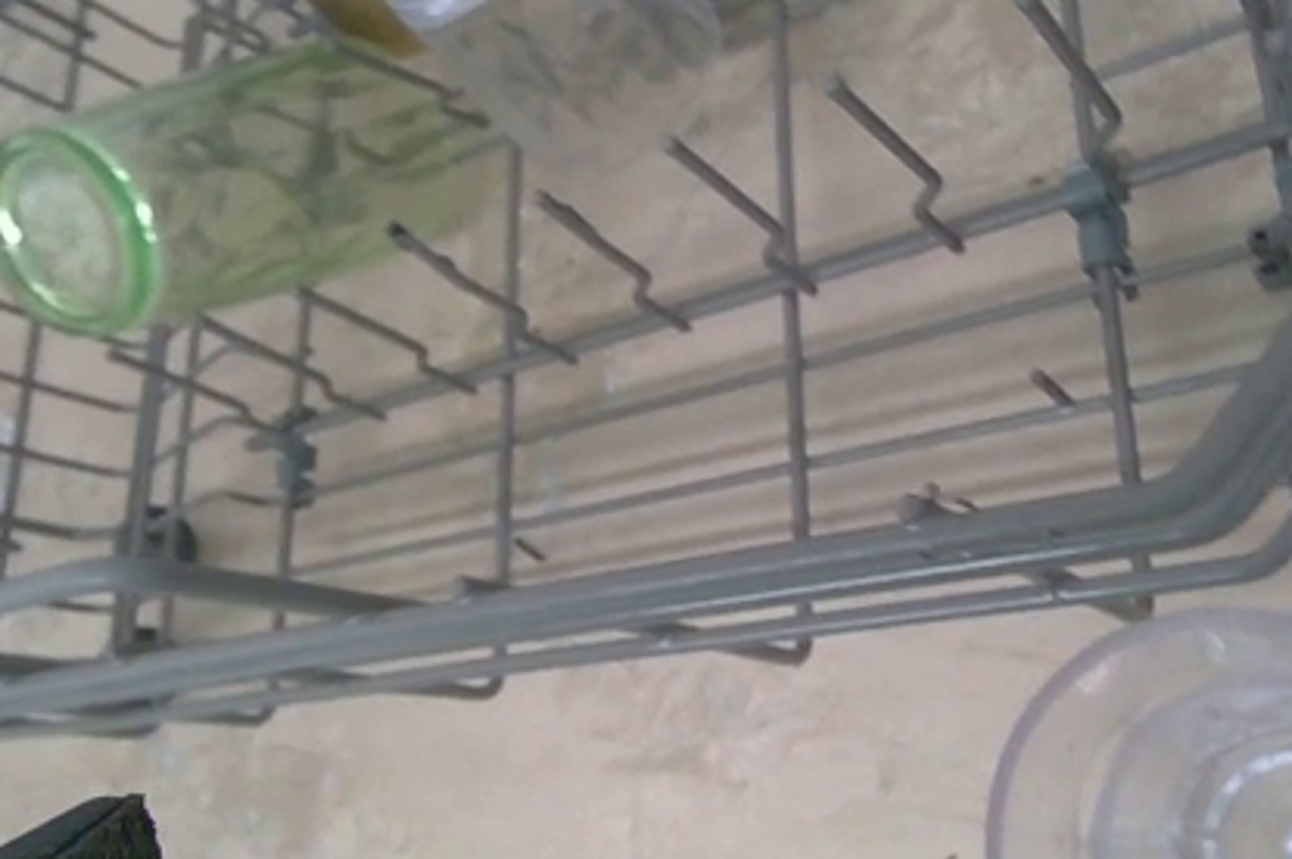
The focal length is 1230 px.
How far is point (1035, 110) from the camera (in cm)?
36.0
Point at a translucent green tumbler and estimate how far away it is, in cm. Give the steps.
Position in the image: (253, 178)
Edges: (192, 75), (258, 295)
Span in the image = sqrt((258 - 192)^2 + (295 - 75)^2) = 230 px
Physical span ≈ 7.2 cm
Depth = focal length * physical span / span in the image = 1230 * 7.2 / 230 = 38.5 cm
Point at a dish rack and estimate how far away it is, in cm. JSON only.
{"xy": [994, 309], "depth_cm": 34.7}
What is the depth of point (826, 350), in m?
0.378
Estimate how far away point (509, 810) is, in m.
0.404
